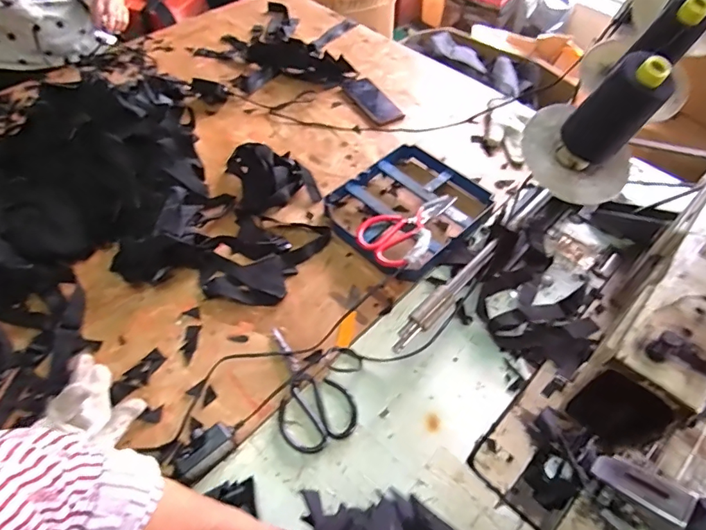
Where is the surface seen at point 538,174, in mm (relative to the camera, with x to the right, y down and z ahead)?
(205, -100, 501)

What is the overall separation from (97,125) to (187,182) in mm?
186

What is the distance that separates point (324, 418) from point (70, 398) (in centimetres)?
31.5

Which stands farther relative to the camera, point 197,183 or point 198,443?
point 197,183

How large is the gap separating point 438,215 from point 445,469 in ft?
1.40

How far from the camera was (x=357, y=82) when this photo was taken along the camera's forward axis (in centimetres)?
108.8

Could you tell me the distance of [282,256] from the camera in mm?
762

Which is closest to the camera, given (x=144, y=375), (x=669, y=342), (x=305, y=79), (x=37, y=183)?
(x=669, y=342)

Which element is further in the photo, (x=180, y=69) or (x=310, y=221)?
(x=180, y=69)

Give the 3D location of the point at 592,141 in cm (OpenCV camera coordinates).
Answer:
(24.7, -12.7, 46.8)

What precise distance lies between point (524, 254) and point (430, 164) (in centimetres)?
27.7

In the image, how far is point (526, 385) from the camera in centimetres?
64.7

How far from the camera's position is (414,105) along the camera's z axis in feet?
3.45

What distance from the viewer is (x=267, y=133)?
0.99 m

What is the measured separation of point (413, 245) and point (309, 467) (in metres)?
0.36

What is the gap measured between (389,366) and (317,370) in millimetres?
104

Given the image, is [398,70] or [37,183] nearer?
[37,183]

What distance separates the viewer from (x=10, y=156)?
838mm

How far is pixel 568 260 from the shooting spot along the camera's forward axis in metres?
0.78

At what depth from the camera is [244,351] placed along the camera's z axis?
67.2 cm

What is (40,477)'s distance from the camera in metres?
0.30

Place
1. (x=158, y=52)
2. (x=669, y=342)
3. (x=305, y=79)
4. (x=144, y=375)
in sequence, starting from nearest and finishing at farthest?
(x=669, y=342) < (x=144, y=375) < (x=305, y=79) < (x=158, y=52)

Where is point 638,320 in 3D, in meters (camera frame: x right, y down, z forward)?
(0.279, 0.054, 0.440)
